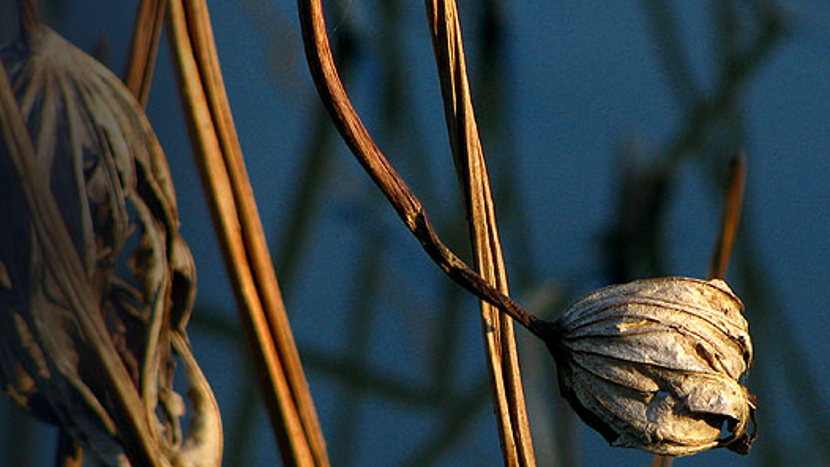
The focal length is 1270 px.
The curved dry stem located at (500, 339) is at a depth of 0.343 meters.
The surface at (710, 354) is at a depth of 0.328 meters.
The papery pod husk located at (108, 250) is at a depth of 0.412 meters.
The shadowed stem located at (281, 369) is at a depth of 0.420 meters.
The surface at (411, 70) is at a depth of 0.567 meters.
